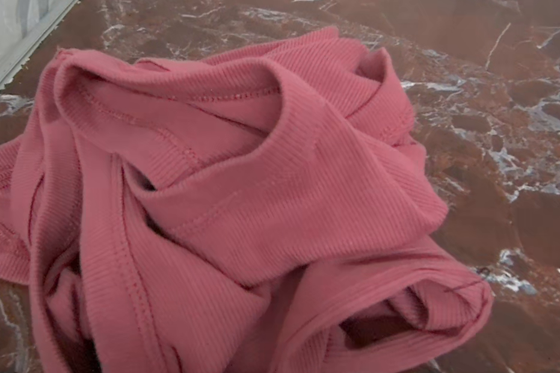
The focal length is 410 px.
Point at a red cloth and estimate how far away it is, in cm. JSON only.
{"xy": [207, 206], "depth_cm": 14.2}
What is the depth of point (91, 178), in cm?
15.7
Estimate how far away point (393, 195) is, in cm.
14.5
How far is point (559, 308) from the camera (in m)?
0.167
